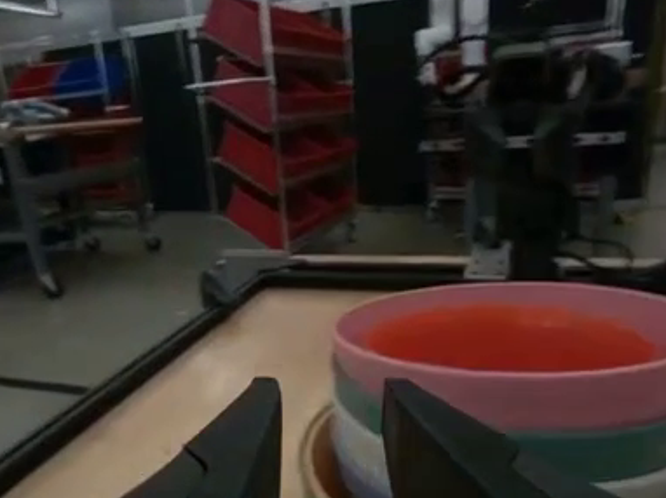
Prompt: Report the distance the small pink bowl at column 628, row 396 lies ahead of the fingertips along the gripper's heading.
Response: 62 millimeters

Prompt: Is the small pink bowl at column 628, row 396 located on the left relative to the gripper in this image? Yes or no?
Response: no

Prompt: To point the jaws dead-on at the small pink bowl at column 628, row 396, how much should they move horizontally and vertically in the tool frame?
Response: right by 98 millimeters / down by 32 millimeters

